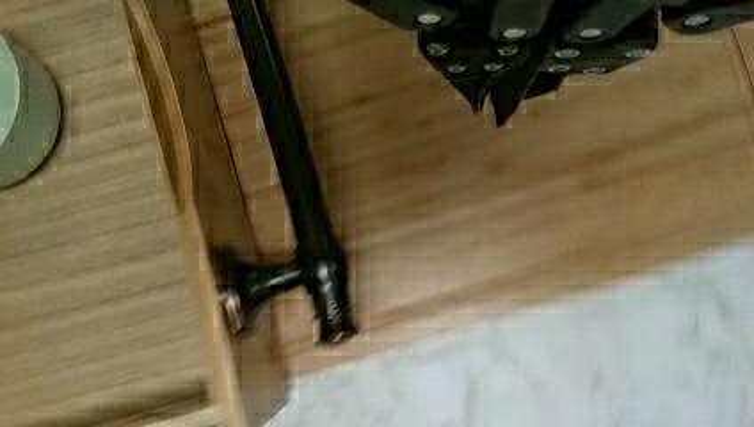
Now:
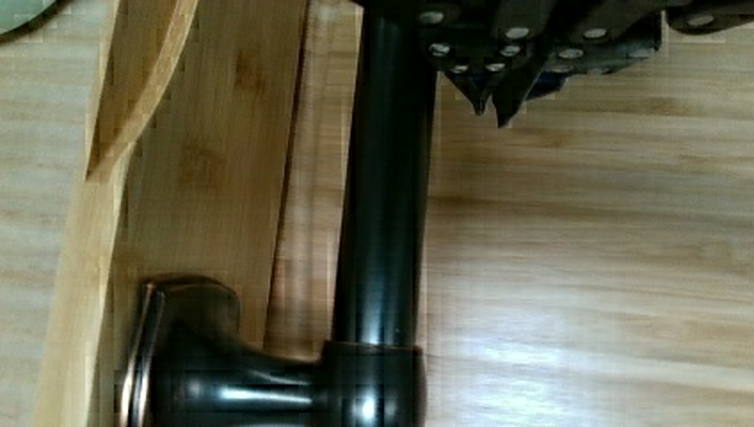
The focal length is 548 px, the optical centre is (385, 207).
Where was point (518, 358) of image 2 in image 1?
hidden
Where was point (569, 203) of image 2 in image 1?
[339, 167]
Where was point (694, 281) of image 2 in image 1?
[407, 182]
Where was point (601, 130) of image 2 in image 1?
[342, 125]
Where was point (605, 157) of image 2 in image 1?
[348, 138]
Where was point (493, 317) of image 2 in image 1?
hidden
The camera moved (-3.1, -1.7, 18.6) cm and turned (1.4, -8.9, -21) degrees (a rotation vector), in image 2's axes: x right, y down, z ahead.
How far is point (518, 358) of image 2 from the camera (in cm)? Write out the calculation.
Same point in image 1: hidden, so can't triangulate
Estimated depth ≈ 19.8 cm
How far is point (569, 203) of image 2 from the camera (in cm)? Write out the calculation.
Same point in image 1: (339, 167)
Lens distortion: small
With the camera's turn undone = (339, 167) rotated by (-1.4, 8.9, 21) degrees = (437, 182)
Shift in x = 437 - 569 = -132 px
Pixels from centre = 437 - 385 = 52 px
Depth = (focal length × move right - pixels from centre × move ahead) / shift = (548 × (-3.1) - 52 × 18.6) / (-132) = (-1698.8 - 967.2) / (-132) = -2666 / (-132) = 20.2 cm
